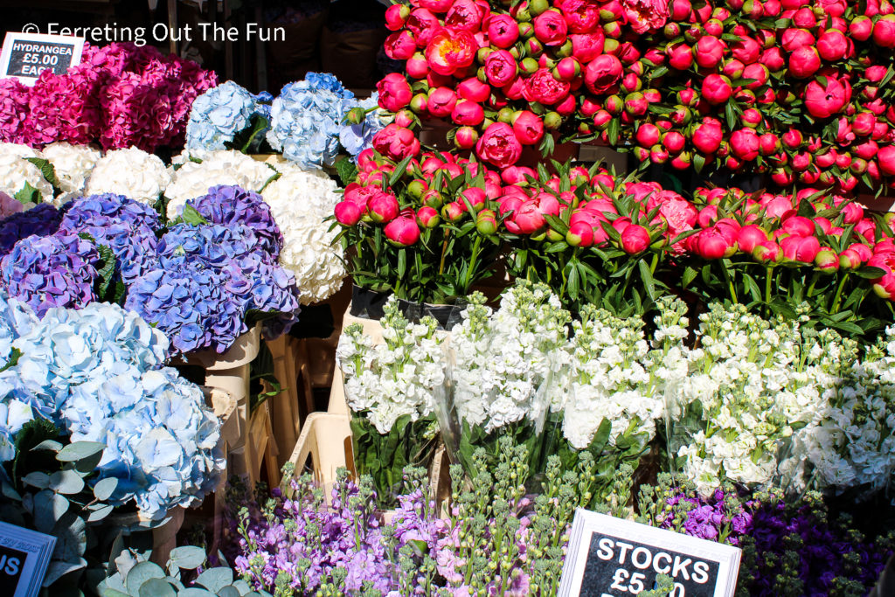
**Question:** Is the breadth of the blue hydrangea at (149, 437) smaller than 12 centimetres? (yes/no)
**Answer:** no

